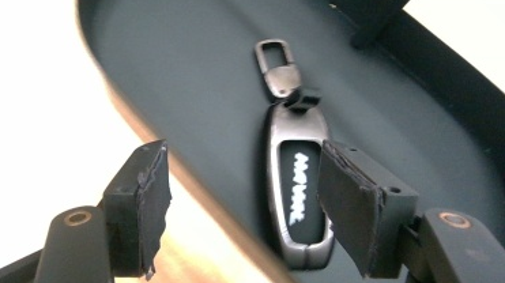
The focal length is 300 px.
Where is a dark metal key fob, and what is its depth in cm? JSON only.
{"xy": [298, 132], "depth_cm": 16.0}
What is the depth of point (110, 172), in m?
0.164
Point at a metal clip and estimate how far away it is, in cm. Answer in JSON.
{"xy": [282, 76], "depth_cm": 18.3}
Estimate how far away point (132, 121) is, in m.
0.173
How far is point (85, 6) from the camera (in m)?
0.178
